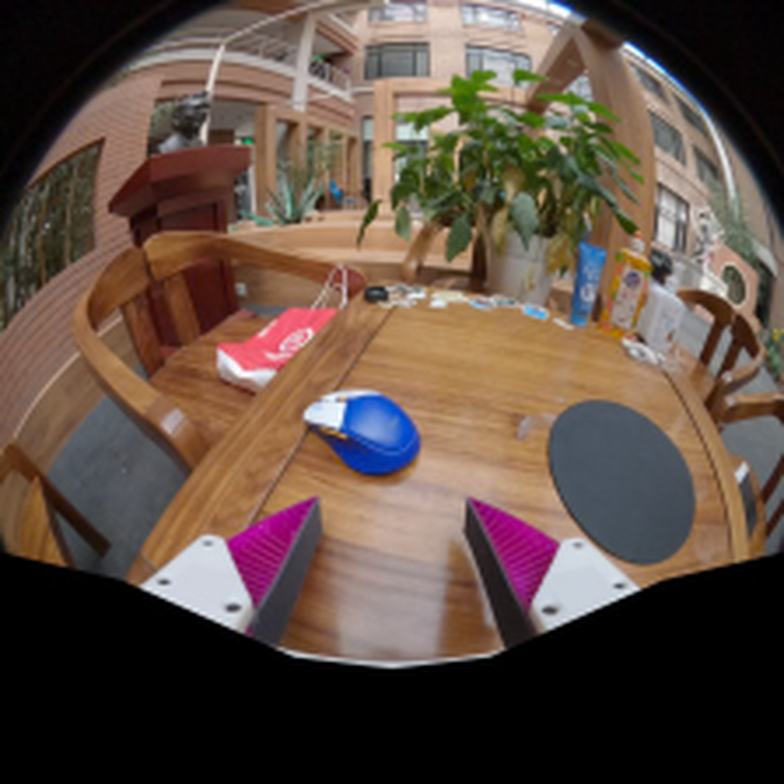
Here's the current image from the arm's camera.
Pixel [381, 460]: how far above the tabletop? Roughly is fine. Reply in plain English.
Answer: Relative to the tabletop, the height of pixel [381, 460] is 2 centimeters.
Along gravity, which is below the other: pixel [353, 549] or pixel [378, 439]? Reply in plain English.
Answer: Of pixel [353, 549] and pixel [378, 439], pixel [353, 549] is lower.
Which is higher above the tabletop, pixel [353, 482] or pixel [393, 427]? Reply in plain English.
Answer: Of pixel [353, 482] and pixel [393, 427], pixel [393, 427] is higher.
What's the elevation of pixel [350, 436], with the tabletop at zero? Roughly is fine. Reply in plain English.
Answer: Pixel [350, 436] is 3 centimeters above the tabletop.
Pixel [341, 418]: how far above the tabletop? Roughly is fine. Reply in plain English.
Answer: Relative to the tabletop, the height of pixel [341, 418] is 3 centimeters.
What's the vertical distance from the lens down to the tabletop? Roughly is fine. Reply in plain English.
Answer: The lens's height over the tabletop is 20 centimeters.
